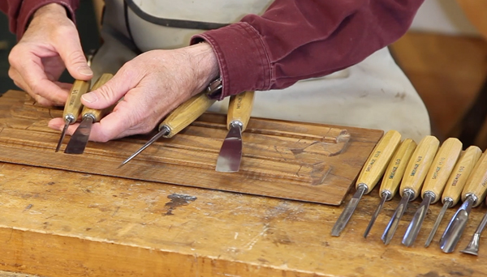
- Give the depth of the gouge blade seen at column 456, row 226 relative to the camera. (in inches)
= 57.7
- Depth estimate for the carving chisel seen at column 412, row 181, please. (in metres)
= 1.571
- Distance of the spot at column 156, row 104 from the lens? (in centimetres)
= 170.7
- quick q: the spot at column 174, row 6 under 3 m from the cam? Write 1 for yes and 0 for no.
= 1
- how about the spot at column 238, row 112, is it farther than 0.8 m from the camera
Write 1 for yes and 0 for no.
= 1
